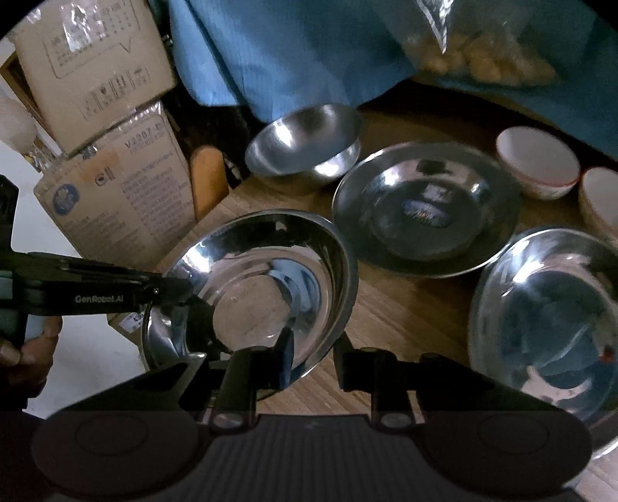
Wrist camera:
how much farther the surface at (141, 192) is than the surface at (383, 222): 94 mm
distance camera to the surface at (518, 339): 141 mm
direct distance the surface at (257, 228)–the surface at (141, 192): 232 mm
